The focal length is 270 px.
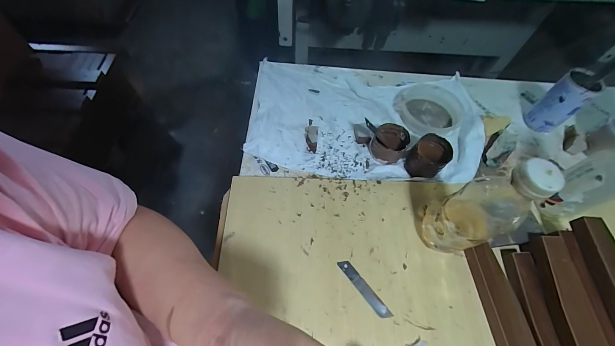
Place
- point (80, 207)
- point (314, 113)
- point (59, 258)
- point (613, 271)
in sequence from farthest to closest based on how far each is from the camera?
point (314, 113) > point (613, 271) > point (80, 207) > point (59, 258)

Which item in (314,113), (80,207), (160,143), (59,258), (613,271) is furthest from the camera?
(160,143)

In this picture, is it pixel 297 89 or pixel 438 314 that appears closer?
pixel 438 314

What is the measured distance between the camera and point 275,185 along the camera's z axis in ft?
1.561

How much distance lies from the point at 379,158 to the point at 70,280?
46.9 centimetres

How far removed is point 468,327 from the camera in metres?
0.392

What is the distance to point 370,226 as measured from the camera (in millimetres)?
455

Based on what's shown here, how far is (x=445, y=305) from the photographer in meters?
0.405

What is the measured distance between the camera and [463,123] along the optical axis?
56.3 centimetres

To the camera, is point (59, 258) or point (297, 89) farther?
point (297, 89)

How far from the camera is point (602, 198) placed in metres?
0.406

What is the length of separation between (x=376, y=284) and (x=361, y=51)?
1.418 metres

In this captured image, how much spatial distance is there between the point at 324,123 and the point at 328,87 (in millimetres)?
100

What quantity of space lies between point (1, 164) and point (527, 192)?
435 mm

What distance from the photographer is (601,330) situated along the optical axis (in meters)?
0.353

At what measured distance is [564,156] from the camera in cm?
58.7

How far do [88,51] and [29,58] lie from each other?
243mm

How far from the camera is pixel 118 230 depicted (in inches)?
10.55

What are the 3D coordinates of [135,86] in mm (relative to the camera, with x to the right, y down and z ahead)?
(-964, -488, 1542)

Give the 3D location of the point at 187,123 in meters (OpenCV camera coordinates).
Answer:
(-0.699, -0.287, 1.594)

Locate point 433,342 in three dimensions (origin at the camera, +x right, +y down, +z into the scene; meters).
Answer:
(0.174, 0.234, 0.379)

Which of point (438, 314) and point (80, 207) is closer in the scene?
point (80, 207)

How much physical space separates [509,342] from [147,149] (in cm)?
173.5
